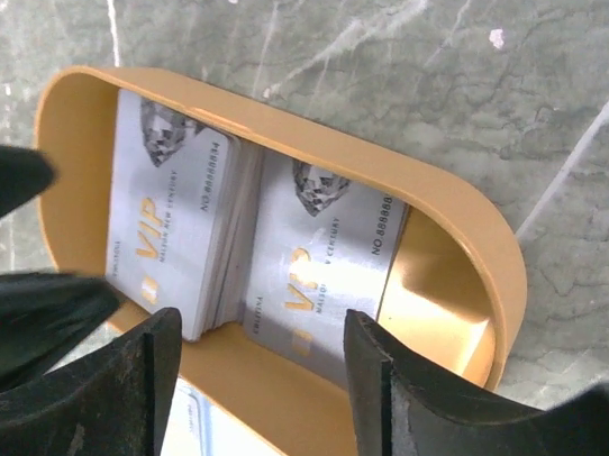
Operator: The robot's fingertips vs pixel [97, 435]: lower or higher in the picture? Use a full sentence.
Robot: In the picture, the robot's fingertips appear higher than pixel [97, 435].
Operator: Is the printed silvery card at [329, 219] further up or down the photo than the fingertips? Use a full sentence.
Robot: The printed silvery card at [329, 219] is further up in the photo.
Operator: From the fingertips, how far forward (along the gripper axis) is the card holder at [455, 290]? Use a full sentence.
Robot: The along-axis distance from the fingertips to the card holder at [455, 290] works out to 0.009 meters.
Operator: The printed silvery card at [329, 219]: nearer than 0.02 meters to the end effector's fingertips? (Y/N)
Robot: N
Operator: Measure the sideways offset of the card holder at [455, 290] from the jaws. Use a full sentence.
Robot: The left-right offset of the card holder at [455, 290] with respect to the end effector is 0.061 meters to the right.
